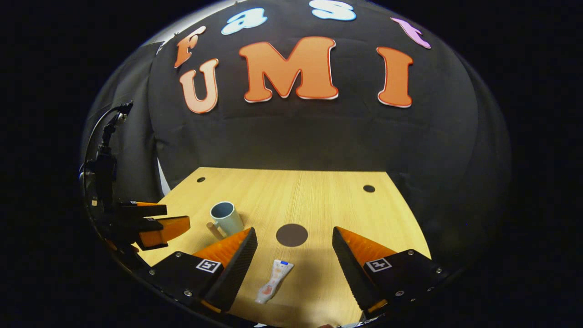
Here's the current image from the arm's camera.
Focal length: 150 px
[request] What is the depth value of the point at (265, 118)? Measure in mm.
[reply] I'd estimate 592 millimetres.
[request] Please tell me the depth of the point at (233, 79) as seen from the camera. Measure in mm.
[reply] It's roughly 485 millimetres from the lens.
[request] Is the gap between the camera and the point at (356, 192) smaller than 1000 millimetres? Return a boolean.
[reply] True
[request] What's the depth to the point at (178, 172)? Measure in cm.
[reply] About 72.9 centimetres.
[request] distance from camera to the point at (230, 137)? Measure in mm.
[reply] 685 millimetres.
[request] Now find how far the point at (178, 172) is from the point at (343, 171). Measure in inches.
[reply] roughly 38.9 inches
